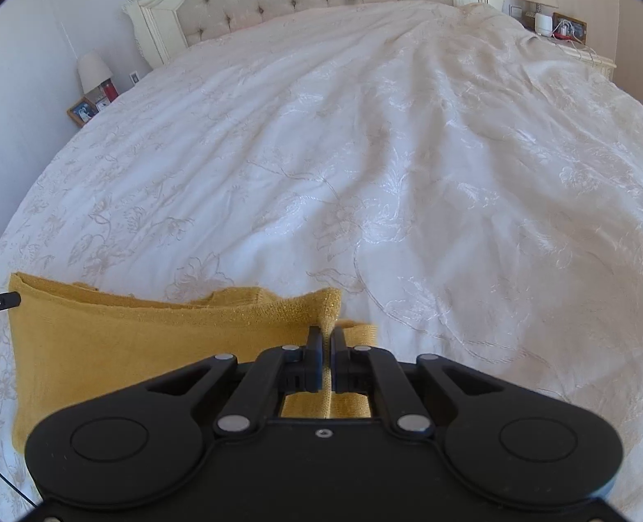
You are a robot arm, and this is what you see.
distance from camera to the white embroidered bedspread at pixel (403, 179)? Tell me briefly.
The white embroidered bedspread at pixel (403, 179) appears at a camera distance of 11.7 inches.

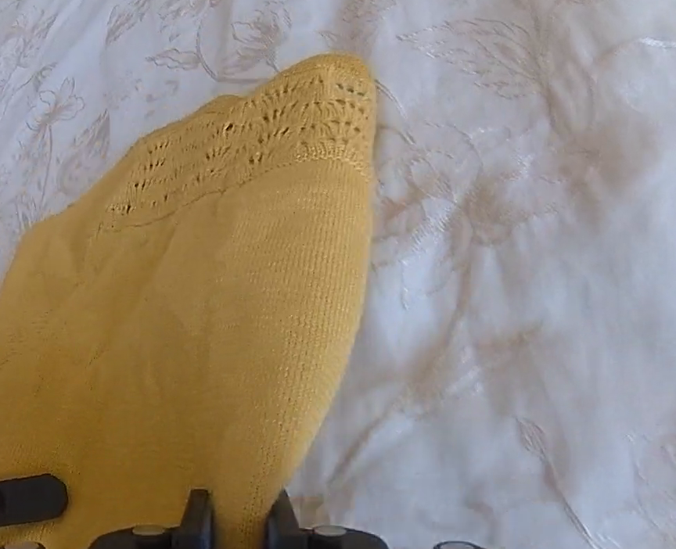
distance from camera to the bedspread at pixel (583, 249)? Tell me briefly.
The bedspread at pixel (583, 249) appears at a camera distance of 7.2 inches.

